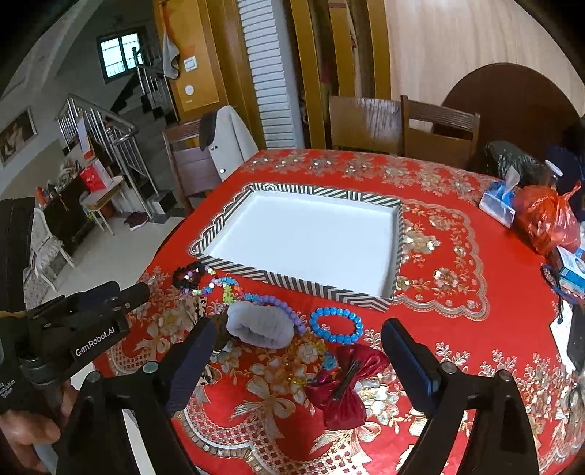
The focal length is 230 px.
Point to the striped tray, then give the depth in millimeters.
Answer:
[304, 283], 303 millimeters

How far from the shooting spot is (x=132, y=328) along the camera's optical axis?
1.033ft

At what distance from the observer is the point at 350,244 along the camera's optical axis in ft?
1.242

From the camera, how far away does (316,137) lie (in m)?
1.093

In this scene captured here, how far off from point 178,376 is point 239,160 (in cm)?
102.7

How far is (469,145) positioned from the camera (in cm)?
70.1

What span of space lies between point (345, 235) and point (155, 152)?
2806 mm

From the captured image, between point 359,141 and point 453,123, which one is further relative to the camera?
point 359,141

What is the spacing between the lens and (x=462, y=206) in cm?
42.3

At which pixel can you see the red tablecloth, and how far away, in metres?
[457,329], 0.249 metres

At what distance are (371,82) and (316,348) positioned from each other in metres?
1.171

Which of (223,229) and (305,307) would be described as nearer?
(305,307)

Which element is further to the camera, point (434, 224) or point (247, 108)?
point (247, 108)

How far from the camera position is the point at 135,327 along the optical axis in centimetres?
31.6

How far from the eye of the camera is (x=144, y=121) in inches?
94.81

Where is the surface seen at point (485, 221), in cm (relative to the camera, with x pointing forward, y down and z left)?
(38.1, -8.9, -44.1)

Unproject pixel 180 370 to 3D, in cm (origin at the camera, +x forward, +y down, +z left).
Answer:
(7.3, 4.4, 4.5)

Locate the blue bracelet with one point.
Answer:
[336,325]

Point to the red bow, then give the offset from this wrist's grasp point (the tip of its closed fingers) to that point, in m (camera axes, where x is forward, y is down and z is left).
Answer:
(342, 387), offset (0.088, 0.105, -0.051)

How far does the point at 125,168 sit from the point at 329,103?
1.985m

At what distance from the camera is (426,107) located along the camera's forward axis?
681 mm
